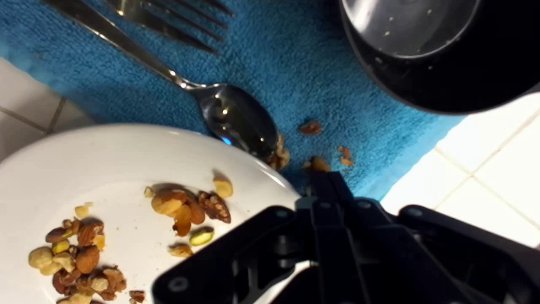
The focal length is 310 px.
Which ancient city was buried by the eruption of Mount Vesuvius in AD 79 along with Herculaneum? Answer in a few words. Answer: Pompeii
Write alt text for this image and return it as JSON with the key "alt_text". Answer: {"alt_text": "Mixed nuts on a white plate next to cutlery on a blue towel, with a black gripper in front"}
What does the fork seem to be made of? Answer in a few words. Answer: Shiny metal
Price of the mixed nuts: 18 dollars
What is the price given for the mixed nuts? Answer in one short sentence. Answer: The mixed nuts cost 18 dollars.
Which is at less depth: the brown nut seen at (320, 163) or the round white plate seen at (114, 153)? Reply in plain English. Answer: Closer: the round white plate
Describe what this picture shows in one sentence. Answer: A black gripper reaches over a white plate of mixed nuts, beside a blue towel with a spoon, a fork, some nut pieces and a dark round container on it.
